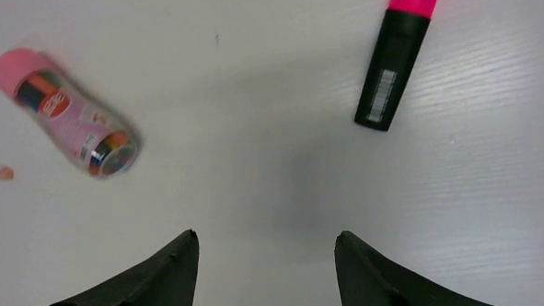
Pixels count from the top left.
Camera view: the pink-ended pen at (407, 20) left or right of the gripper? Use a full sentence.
The pink-ended pen at (407, 20) is positioned to the gripper's right.
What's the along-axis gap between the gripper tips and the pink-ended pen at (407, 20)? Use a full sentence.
Ignoring sideways offset, the pink-ended pen at (407, 20) is ahead of the fingertips along the gripper's pointing direction by 13.2 centimeters.
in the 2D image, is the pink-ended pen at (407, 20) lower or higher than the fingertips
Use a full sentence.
In the 2D image, the pink-ended pen at (407, 20) appears higher than the fingertips.
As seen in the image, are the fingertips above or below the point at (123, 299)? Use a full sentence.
In the image, the fingertips are above the point at (123, 299).
